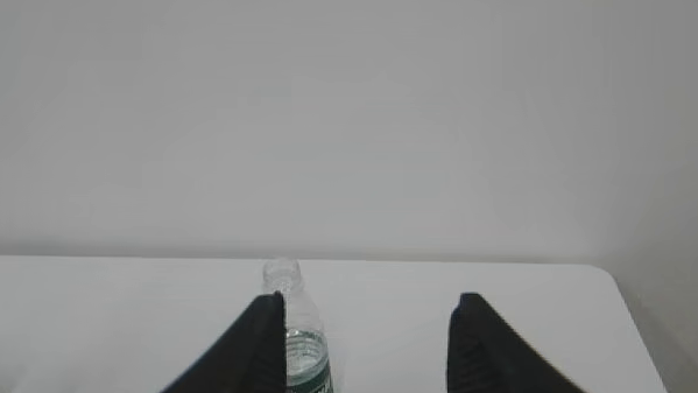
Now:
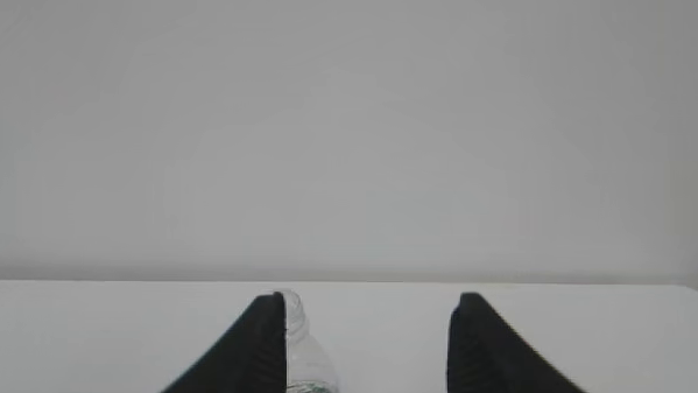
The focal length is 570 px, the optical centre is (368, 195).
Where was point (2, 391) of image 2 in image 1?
[47, 341]
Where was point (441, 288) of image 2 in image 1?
[403, 266]
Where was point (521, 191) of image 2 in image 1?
[469, 190]
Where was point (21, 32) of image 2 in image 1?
[64, 49]
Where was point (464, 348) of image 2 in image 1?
on the gripper
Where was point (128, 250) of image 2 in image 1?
[143, 230]
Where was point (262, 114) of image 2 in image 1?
[262, 122]
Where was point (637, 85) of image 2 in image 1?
[557, 111]
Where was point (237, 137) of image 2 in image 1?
[240, 139]
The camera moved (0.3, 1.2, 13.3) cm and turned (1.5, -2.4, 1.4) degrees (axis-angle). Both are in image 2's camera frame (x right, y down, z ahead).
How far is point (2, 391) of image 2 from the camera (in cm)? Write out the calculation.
Match in image 1: (47, 341)
Lens distortion: small
Corrected for the turn = (47, 341) rotated by (-1.5, 2.4, -1.4) degrees = (79, 361)
Disparity in x = 79 - 2 = 77 px
Pixels from centre = 79 - 368 = -289 px
Depth = (focal length * move right - pixels from centre * move ahead) / disparity = (570 * 0.3 - (-289) * 13.3) / 77 = (171 - (-3843.7)) / 77 = 4014.7 / 77 = 52.1 cm
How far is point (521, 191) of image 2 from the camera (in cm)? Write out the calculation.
Match in image 1: (469, 190)
Lens distortion: small
Corrected for the turn = (469, 190) rotated by (-1.5, 2.4, -1.4) degrees = (494, 202)
Disparity in x = 494 - 521 = -27 px
Pixels from centre = 494 - 368 = 126 px
Depth = (focal length * move right - pixels from centre * move ahead) / disparity = (570 * 0.3 - 126 * 13.3) / (-27) = (171 - 1675.8) / (-27) = -1504.8 / (-27) = 55.7 cm
